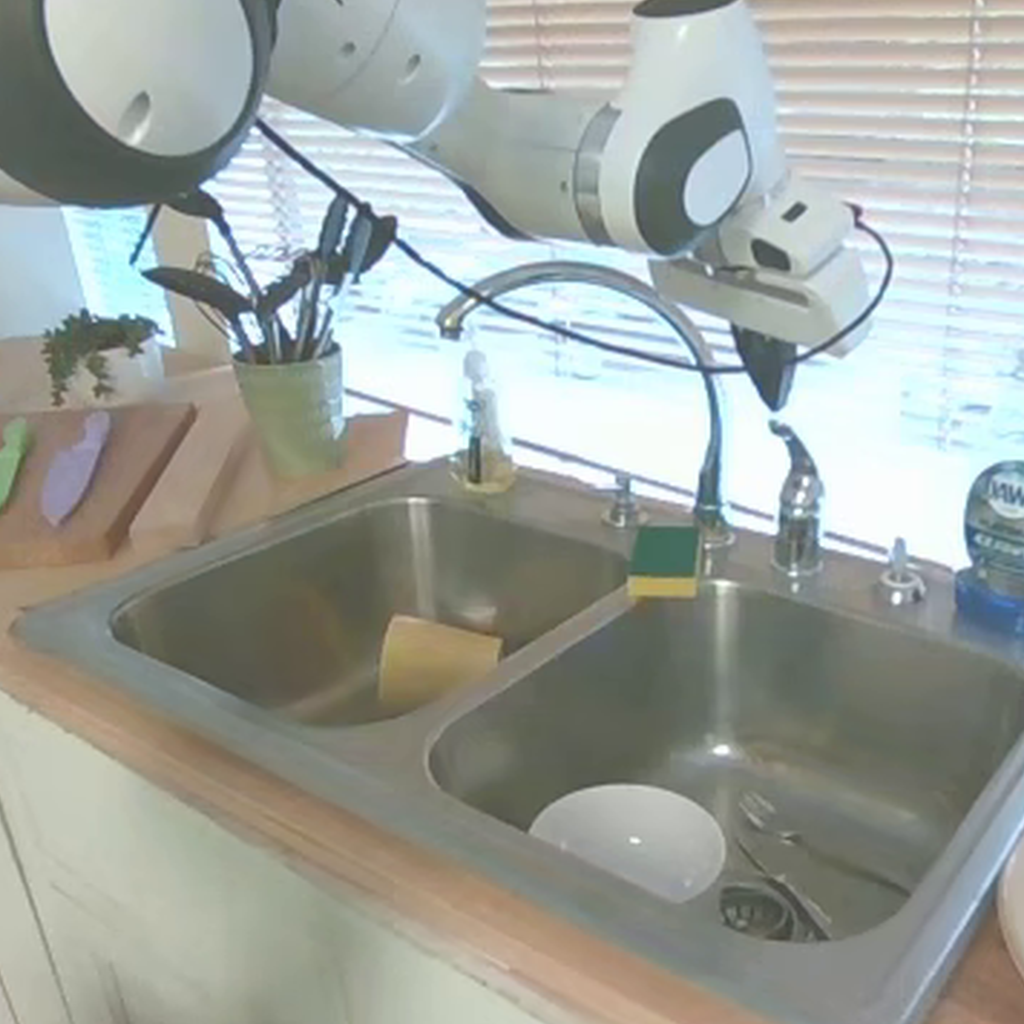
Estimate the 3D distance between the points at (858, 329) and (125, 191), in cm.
54.4
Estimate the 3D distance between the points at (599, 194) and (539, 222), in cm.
6.4
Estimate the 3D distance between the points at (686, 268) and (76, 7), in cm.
58.8
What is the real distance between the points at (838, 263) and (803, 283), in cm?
3.1
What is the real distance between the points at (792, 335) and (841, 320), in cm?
5.4
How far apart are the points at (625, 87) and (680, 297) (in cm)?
23.9
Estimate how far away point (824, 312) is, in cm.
78.6
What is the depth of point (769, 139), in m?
0.752
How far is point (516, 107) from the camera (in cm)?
71.7
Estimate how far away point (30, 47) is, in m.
0.324
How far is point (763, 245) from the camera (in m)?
0.767
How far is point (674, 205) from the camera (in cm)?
67.6
